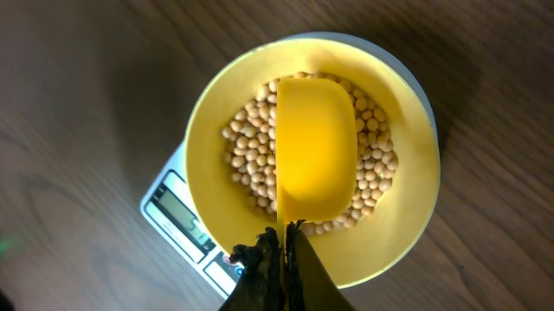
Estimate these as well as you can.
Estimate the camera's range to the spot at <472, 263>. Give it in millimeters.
It's about 197 mm away.
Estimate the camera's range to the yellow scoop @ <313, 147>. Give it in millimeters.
It's about 101 mm away.
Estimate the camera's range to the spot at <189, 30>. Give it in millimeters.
It's about 219 mm away.
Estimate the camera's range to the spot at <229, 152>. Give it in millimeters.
It's about 167 mm away.
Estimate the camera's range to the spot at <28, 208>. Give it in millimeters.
It's about 296 mm away.
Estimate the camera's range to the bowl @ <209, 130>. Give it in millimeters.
It's about 151 mm away.
